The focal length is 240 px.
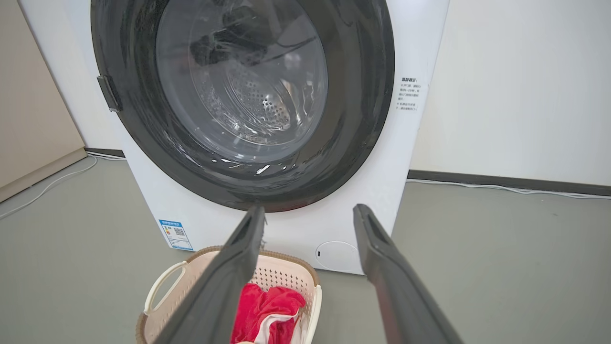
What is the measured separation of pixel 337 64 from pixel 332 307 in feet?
1.745

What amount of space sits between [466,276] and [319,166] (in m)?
0.561

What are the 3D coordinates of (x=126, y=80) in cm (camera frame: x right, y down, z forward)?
(-33.5, -20.7, 42.7)

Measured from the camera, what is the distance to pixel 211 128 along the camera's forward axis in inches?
19.19

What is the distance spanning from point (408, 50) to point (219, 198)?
443mm

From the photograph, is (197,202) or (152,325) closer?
(152,325)

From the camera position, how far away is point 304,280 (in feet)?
1.677

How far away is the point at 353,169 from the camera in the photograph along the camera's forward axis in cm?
42.8

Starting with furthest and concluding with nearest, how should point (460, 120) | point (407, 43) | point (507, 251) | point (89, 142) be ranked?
point (89, 142), point (460, 120), point (507, 251), point (407, 43)

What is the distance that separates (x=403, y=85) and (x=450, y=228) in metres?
0.673

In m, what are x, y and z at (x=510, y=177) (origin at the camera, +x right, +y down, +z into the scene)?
(0.984, -0.067, 1.103)

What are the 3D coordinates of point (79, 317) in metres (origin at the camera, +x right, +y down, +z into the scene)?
(-0.585, 0.323, 0.576)

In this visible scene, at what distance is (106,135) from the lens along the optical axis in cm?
138.6

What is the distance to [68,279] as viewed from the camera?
2.215 ft

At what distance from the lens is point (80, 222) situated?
2.951ft

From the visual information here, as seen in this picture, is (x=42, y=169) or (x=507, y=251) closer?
(x=507, y=251)

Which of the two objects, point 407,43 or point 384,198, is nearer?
point 407,43

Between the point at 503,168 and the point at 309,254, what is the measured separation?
107.6 cm

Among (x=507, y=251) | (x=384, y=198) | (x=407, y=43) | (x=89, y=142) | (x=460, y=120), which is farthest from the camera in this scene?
(x=89, y=142)

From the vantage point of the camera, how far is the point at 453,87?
979mm

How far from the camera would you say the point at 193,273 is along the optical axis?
1.766 feet

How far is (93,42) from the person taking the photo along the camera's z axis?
389 millimetres

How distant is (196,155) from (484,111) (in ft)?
3.826
